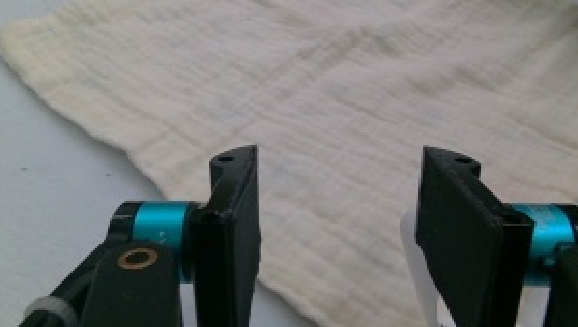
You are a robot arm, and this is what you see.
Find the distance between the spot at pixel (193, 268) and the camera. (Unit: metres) About 0.077 metres
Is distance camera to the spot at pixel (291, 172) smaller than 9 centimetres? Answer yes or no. No
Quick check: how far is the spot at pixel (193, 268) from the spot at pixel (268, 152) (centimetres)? About 13.3 centimetres
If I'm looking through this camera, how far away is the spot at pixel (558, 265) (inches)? About 2.7 inches
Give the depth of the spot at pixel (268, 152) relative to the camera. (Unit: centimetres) About 20.8 centimetres
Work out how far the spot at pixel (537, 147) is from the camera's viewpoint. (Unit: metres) About 0.216 metres
